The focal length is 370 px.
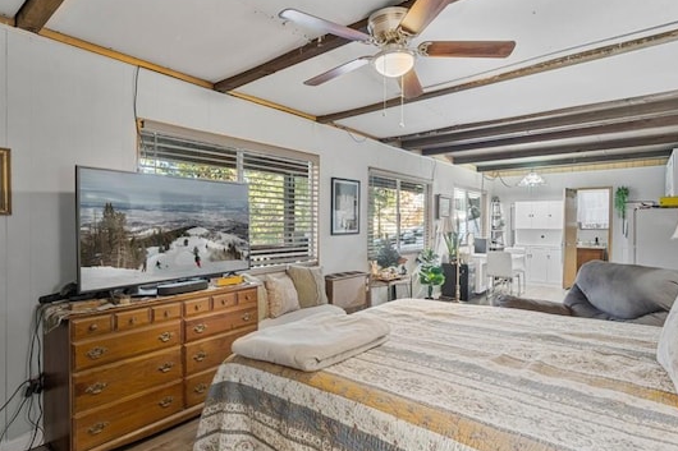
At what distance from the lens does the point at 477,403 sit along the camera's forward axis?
110cm

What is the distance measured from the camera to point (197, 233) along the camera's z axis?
2.90m

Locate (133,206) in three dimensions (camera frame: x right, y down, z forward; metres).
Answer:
(-1.37, -0.13, 2.53)

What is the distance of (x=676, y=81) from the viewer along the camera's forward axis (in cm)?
310

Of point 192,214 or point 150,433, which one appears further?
point 192,214

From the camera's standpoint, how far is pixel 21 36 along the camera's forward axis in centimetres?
235

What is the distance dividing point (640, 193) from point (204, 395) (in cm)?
838

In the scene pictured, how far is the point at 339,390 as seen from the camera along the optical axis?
1.24 metres

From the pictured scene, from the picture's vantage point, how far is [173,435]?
8.14ft

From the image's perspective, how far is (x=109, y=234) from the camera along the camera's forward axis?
240 centimetres

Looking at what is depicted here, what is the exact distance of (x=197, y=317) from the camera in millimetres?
2656

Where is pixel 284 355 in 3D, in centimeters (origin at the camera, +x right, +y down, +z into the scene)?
(-21, 50, 142)

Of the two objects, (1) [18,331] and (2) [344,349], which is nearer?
(2) [344,349]

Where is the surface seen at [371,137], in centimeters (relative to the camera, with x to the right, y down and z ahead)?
(48, -125, 517)

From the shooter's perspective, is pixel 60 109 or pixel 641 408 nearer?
pixel 641 408

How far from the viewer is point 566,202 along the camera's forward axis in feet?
24.3

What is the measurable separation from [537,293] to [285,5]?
7.06 m

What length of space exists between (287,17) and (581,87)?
3023mm

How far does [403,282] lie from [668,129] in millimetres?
4315

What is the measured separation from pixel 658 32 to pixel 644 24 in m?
0.20

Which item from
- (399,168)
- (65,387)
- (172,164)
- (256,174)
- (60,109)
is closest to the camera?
(65,387)

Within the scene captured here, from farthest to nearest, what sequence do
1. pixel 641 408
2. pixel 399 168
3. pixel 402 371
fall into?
pixel 399 168 > pixel 402 371 > pixel 641 408

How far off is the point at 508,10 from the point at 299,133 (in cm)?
253
